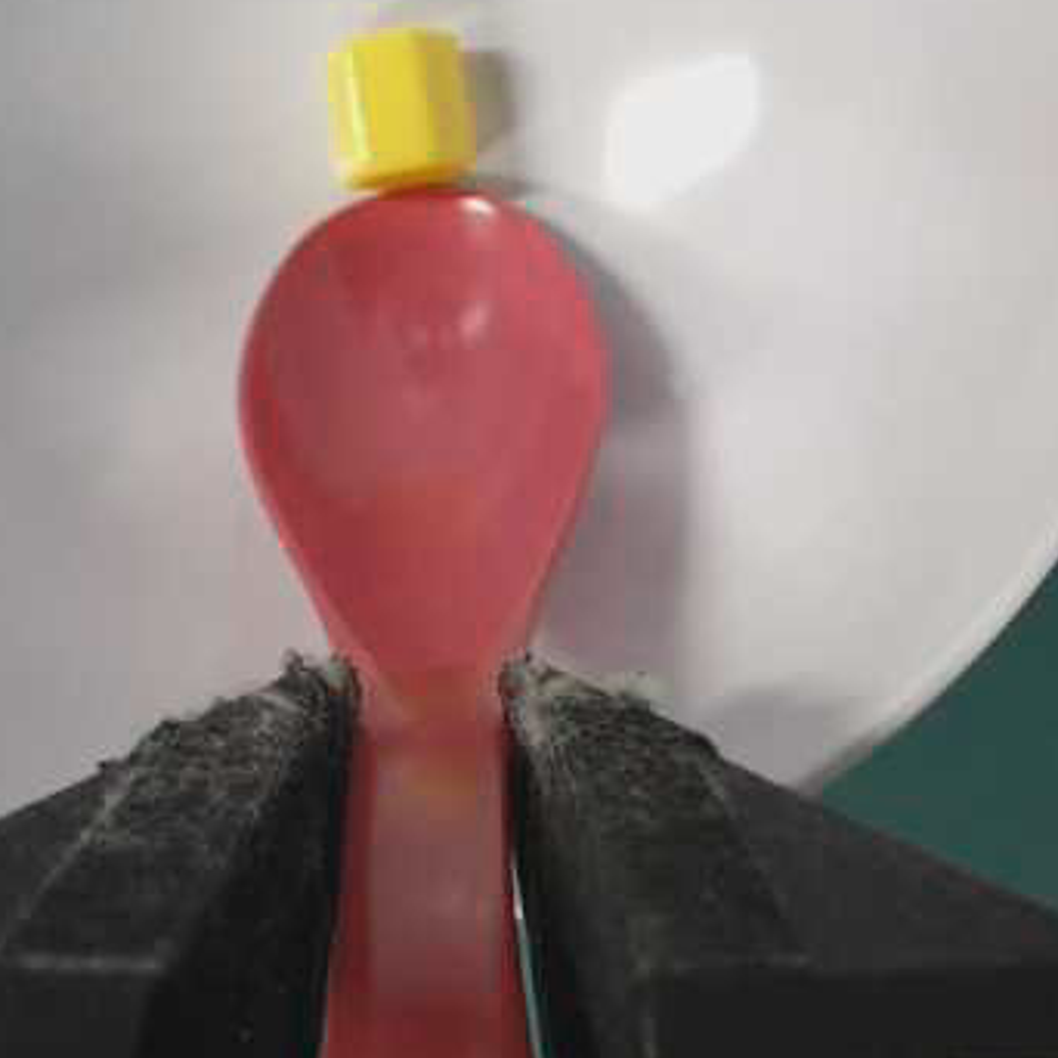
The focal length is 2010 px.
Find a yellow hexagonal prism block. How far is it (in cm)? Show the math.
Position in the image: (403, 103)
Edges: (408, 26), (408, 187)
Apparent span = 187 - 26 = 161 px
True span ~ 1.7 cm
Distance from the camera = focal length * true span / apparent span = 2010 * 1.7 / 161 = 21.2 cm
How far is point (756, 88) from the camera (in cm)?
20.8
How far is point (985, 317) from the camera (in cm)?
18.0
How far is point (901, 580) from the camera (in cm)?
17.2
